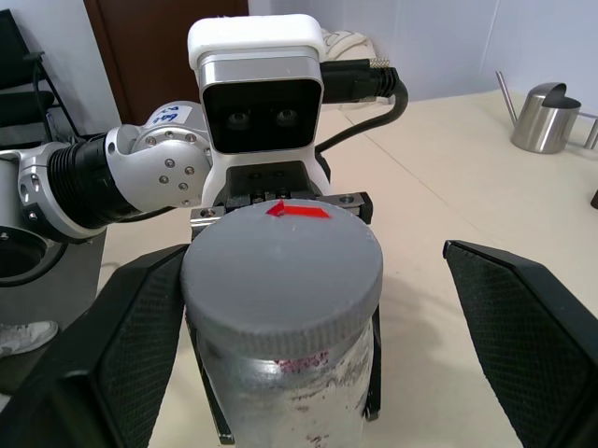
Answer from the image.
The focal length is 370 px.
closest to cam between the point at (134, 341) and the point at (562, 118)? Return JSON.
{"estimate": "point at (134, 341)"}
Find any lid and give the pixel. Return JSON.
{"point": [281, 267]}
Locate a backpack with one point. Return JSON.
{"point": null}
what is distance of the point at (35, 152) to the camera
[millimetres] Return JSON.
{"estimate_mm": 237}
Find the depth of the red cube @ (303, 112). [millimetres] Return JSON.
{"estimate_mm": null}
